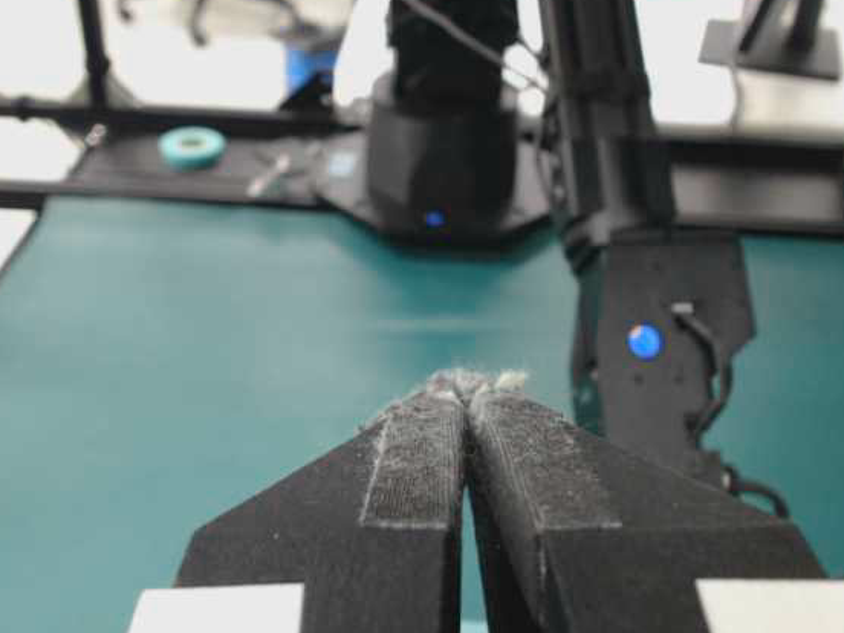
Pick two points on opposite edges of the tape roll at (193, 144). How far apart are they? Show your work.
Actual size ≈ 5.2 cm
Opposite edges: (159, 149), (223, 149)
Size in the image = 223 - 159 = 64 px
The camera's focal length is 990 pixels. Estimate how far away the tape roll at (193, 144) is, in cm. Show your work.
Depth = focal length × actual size / size in the image = 990 × 5.2 / 64 = 80.4 cm
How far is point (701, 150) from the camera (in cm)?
91.2
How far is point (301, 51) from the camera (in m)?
1.055
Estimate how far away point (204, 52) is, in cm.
102.6
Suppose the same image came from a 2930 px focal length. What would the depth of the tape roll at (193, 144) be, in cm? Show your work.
Depth = focal length × actual size / size in the image = 2930 × 5.2 / 64 = 238.1 cm
